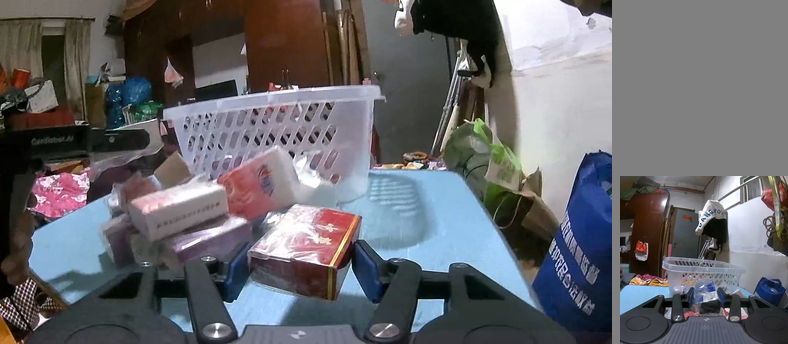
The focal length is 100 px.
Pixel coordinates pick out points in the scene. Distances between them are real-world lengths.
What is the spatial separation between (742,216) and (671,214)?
227.9 cm

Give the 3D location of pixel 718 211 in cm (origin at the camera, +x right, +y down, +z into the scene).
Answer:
(23.1, -77.4, 138.6)

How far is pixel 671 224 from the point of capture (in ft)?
8.606

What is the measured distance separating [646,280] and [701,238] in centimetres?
215.0

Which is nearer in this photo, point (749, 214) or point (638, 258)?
point (749, 214)

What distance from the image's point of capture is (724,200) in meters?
1.531

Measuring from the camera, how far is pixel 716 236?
1333 mm

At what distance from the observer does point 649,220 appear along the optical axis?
1.963m

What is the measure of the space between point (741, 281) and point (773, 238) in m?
0.698

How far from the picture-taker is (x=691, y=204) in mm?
2774

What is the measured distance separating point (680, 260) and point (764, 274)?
29.80 inches

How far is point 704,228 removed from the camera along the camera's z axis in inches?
50.07

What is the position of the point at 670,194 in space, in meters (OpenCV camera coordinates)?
(-1.103, -2.176, 2.479)

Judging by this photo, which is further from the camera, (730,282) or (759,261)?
(759,261)

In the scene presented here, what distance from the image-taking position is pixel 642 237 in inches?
77.48

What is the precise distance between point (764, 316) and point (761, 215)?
106.9cm

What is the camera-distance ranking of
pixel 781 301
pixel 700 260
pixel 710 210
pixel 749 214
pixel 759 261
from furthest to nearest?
pixel 710 210
pixel 749 214
pixel 759 261
pixel 781 301
pixel 700 260

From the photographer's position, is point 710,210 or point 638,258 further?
point 638,258

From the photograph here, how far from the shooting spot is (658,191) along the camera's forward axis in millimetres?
1882

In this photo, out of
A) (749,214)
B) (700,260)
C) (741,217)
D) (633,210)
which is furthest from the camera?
(633,210)

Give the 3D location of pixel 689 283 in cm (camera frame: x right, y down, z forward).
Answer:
(-4.2, 6.7, 26.8)

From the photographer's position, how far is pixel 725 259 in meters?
1.440

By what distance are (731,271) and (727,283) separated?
0.049 metres
